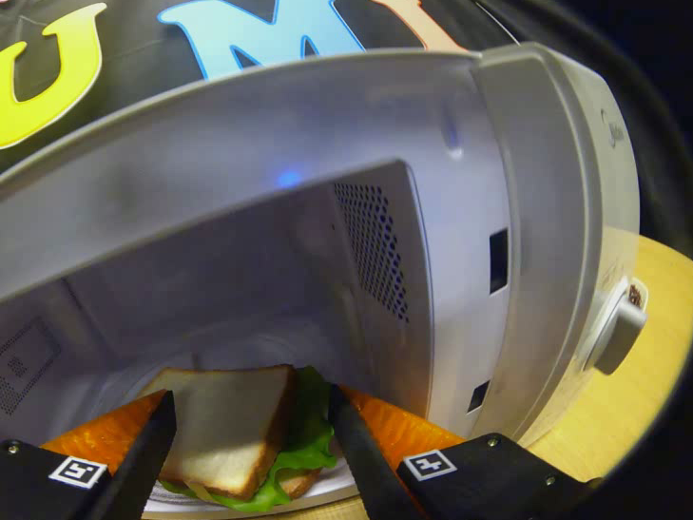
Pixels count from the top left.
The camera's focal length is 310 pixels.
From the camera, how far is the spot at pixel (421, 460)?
73mm
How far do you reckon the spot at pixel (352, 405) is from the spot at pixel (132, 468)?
95mm
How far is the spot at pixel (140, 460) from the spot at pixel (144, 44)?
570mm
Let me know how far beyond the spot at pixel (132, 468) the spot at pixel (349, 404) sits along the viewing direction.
71mm
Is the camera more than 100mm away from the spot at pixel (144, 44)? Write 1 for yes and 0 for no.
1
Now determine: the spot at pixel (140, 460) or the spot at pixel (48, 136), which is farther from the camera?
The spot at pixel (48, 136)
